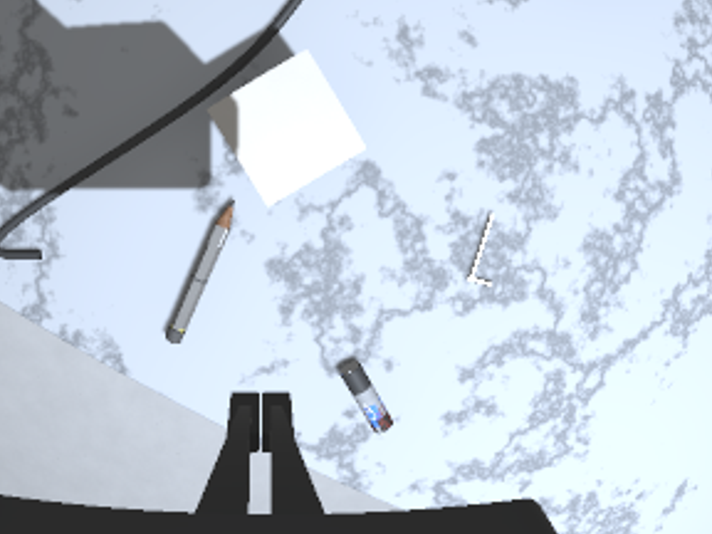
Input: Is the hex key seen at (478, 255) farther from the camera than the surface at (169, 456), or is it the other way around? Answer in a sentence.
Output: Seen from the camera, of the hex key seen at (478, 255) and the surface at (169, 456) the further one is the surface at (169, 456).
Input: How far is the hex key seen at (478, 255) away from the pencil seen at (199, 275)? Answer in a sentence.
Output: The hex key seen at (478, 255) and the pencil seen at (199, 275) are 0.167 m apart.
Input: Looking at this photo, what's the depth of the pencil seen at (199, 275)? Answer in a sentence.
Output: In camera coordinates, the pencil seen at (199, 275) has a depth of 0.304 m.
Input: distance the block seen at (288, 127) and the battery seen at (367, 396)
Answer in a sentence.
Output: Measured in 3D, the distance from the block seen at (288, 127) to the battery seen at (367, 396) is 0.173 m.
Input: For this image, determine the depth of the battery seen at (367, 396). Answer in a sentence.
Output: The camera sees the battery seen at (367, 396) at a depth of 0.336 m.
Input: Depth to the surface at (11, 194), please. Answer in a sentence.
Output: Looking through the camera, the surface at (11, 194) is about 0.282 m away.
Input: What's the depth to the block seen at (288, 127)? Answer in a sentence.
Output: The photo places the block seen at (288, 127) at a depth of 0.248 m.
